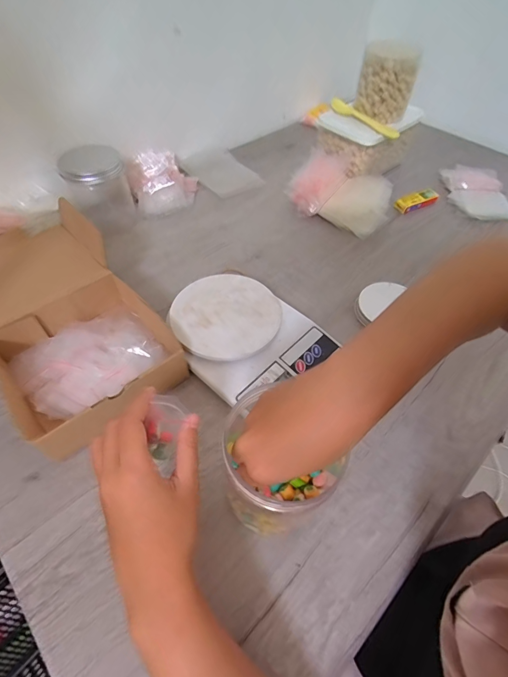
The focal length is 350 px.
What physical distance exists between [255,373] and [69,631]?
269 mm

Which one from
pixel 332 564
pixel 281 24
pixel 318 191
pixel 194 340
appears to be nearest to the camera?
pixel 332 564

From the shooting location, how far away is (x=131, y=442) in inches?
9.31

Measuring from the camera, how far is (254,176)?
2.238 feet

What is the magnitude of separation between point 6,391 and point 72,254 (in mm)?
200

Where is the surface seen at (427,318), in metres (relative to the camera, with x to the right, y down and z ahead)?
(0.117, -0.013, 0.236)

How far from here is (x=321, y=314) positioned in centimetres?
49.3

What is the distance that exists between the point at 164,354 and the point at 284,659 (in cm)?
30.3

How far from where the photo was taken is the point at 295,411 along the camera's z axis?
21.8 centimetres

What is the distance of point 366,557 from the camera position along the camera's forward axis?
1.012 ft

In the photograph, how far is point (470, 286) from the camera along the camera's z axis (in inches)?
9.86

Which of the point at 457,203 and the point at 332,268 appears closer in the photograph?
the point at 332,268

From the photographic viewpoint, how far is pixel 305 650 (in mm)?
271

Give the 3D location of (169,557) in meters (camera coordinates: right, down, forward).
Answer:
(-0.053, 0.136, 0.217)

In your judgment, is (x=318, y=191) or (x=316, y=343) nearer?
(x=316, y=343)

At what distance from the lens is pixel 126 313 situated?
449mm

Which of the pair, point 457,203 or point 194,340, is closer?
point 194,340

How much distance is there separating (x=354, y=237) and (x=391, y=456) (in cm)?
36.1

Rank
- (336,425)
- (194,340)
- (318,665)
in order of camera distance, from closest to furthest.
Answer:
(336,425) < (318,665) < (194,340)

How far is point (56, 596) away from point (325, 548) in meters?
0.229

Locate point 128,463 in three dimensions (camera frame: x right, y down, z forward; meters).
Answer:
(-0.082, 0.082, 0.228)

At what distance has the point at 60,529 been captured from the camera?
12.48 inches

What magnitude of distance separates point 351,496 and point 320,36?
85.3cm
